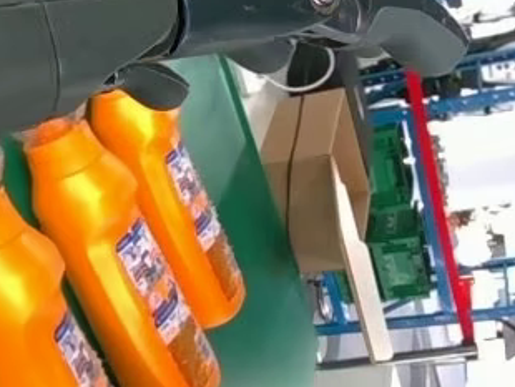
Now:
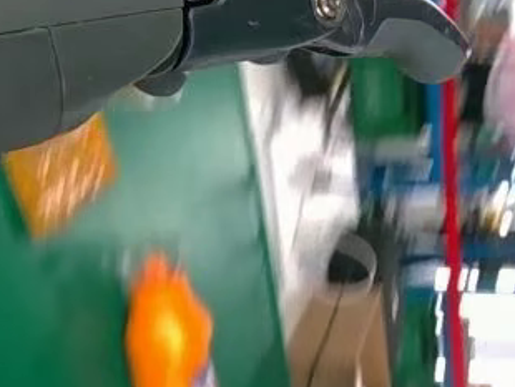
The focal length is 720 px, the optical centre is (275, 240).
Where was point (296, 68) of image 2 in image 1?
out of view
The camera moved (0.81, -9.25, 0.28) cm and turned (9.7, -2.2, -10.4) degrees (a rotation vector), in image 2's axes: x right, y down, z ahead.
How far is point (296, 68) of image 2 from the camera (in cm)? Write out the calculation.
In image 1: out of view, so can't triangulate
Estimated depth ≈ 92.2 cm
